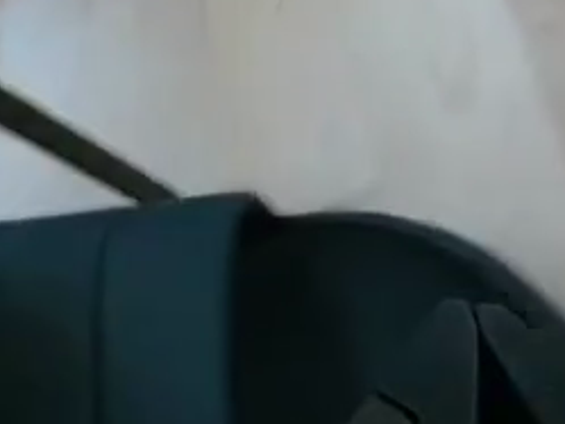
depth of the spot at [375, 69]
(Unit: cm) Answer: 18.0
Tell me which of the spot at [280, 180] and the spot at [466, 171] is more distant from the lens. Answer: spot at [280, 180]
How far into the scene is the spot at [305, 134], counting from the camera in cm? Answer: 18.5
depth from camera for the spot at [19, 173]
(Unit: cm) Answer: 24.4
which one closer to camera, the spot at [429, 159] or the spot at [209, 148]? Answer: spot at [429, 159]
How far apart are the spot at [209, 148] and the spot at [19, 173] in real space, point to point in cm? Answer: 7.5
